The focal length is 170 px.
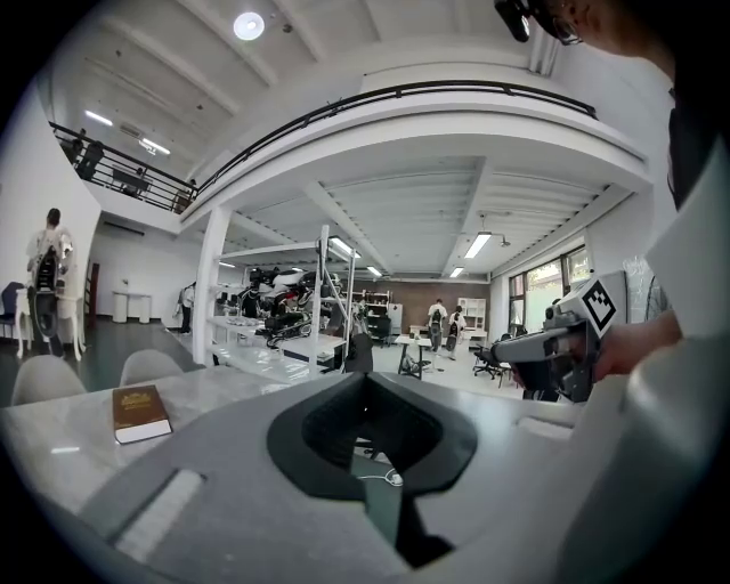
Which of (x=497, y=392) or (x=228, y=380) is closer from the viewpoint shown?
(x=228, y=380)

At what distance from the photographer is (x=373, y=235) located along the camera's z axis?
3.706 meters

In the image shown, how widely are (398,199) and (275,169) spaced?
168.3cm

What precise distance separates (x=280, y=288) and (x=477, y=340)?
18.623 feet

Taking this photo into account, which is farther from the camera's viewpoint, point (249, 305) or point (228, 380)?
point (249, 305)

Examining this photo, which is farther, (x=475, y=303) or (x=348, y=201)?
(x=475, y=303)

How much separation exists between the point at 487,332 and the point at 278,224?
642.7cm

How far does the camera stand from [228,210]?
7.314ft

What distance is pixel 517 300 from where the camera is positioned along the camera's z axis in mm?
4166

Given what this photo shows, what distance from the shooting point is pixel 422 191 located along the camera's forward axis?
2097 mm

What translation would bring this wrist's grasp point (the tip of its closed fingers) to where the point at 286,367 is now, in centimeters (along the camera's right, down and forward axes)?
(-89.4, 87.4, 168.5)

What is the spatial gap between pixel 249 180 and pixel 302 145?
89.7 centimetres

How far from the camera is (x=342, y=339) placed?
1814 mm

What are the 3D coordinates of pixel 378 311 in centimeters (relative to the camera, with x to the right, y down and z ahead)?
(45.6, 75.3, 533.5)

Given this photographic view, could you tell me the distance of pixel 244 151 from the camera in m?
2.419

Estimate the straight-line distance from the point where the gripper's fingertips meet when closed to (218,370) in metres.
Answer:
1.005

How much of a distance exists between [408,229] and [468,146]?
7.350ft

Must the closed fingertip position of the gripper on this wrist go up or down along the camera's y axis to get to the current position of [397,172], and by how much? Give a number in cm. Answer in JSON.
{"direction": "up", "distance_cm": 144.4}

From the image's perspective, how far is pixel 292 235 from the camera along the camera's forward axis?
4.005 metres

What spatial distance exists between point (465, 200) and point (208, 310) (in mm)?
4135

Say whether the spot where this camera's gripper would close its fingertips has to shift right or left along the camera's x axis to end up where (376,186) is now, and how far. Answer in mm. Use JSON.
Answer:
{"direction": "right", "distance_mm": 173}

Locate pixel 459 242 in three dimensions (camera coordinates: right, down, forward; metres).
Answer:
(1.916, -0.916, 3.140)

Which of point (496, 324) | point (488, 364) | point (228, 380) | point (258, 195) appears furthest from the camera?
point (496, 324)

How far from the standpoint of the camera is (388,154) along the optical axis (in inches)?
49.94

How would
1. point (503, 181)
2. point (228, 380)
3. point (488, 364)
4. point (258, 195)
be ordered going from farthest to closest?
point (488, 364), point (258, 195), point (503, 181), point (228, 380)

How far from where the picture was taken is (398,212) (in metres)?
2.702

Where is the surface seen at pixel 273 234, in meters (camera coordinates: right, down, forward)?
(-2.176, -1.294, 3.784)
